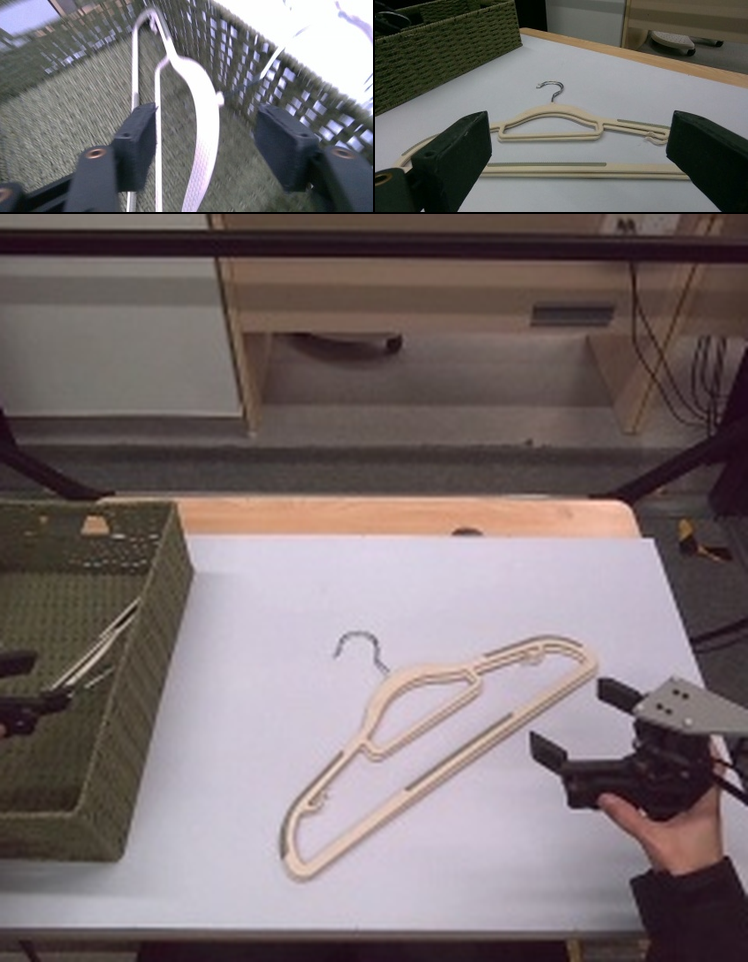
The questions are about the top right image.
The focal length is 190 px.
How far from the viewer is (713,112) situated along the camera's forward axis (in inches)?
11.54

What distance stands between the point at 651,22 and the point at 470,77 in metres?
1.333

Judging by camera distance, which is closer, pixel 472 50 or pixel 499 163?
pixel 499 163

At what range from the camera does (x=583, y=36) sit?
1.667 metres

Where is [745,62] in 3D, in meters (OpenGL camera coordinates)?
(1.463, 0.344, -1.509)

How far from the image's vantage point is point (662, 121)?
0.944 feet

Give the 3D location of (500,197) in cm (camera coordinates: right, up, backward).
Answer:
(-6.9, -10.4, -21.7)

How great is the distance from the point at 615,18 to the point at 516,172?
1.478 m

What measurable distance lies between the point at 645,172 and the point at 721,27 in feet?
4.382

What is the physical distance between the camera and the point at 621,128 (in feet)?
0.910

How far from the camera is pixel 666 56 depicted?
1.673 m

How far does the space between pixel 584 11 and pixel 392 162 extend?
1573mm

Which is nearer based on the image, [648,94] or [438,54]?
[648,94]

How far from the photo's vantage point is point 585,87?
37.1cm

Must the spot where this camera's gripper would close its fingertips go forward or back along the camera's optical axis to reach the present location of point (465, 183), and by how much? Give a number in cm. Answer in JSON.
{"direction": "back", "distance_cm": 4.0}

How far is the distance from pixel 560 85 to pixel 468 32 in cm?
24.5

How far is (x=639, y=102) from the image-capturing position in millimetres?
325

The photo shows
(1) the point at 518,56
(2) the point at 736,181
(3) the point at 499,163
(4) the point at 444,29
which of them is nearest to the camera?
(2) the point at 736,181

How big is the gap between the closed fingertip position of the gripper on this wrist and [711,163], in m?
0.065

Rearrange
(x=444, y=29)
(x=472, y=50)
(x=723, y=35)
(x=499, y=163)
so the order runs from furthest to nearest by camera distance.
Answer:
(x=723, y=35), (x=472, y=50), (x=444, y=29), (x=499, y=163)

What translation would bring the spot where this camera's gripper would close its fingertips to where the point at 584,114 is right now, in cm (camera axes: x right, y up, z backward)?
(2.7, -0.7, -18.9)

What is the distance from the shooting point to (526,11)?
4.745 feet

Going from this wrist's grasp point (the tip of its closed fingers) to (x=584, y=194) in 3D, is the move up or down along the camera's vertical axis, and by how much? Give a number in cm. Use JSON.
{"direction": "down", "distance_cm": 9.2}

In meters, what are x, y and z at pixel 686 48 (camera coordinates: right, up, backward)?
(1.072, 0.482, -1.619)

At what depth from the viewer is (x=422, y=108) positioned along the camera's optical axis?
1.188 ft

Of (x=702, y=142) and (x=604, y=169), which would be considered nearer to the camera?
(x=702, y=142)
